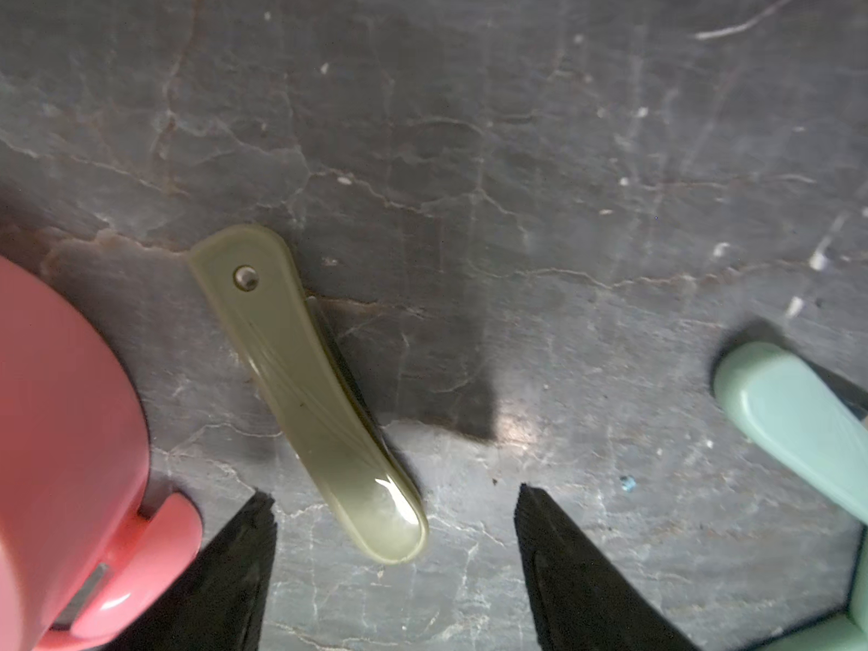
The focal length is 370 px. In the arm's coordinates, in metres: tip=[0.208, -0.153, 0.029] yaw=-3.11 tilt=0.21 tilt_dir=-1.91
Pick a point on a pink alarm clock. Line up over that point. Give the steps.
Pink alarm clock: pixel (4, 393)
Where the gripper would land: (395, 494)
Error right in the image ≈ -0.079 m
Error up in the image ≈ 0.041 m
Image right, in the arm's axes = (cos(yaw), sin(yaw)) = (cos(-3.11), sin(-3.11)) = (-1.000, -0.032)
Image up, in the arm's axes = (-sin(yaw), cos(yaw)) = (0.032, -1.000)
Move = error right × image right + error up × image up = -0.079 × (-1.000, -0.032) + 0.041 × (0.032, -1.000) = (0.080, -0.038) m
Goal = tip + move = (0.208, -0.153) + (0.080, -0.038) = (0.288, -0.191) m
Length of the move = √(0.080² + (-0.038)²) = 0.089 m
Lined up already (within 0.02 m)? 0.089 ≥ 0.02, so no
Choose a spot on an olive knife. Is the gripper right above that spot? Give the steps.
Olive knife: pixel (306, 387)
Where the gripper would land: (395, 494)
Error right in the image ≈ -0.023 m
Error up in the image ≈ 0.032 m
Image right, in the arm's axes = (cos(yaw), sin(yaw)) = (cos(-3.11), sin(-3.11)) = (-1.000, -0.032)
Image up, in the arm's axes = (-sin(yaw), cos(yaw)) = (0.032, -1.000)
Move = error right × image right + error up × image up = -0.023 × (-1.000, -0.032) + 0.032 × (0.032, -1.000) = (0.024, -0.031) m
Goal = tip + move = (0.208, -0.153) + (0.024, -0.031) = (0.232, -0.184) m
Length of the move = √(0.024² + (-0.031)²) = 0.039 m
Lined up (within 0.02 m)? 0.039 ≥ 0.02, so no
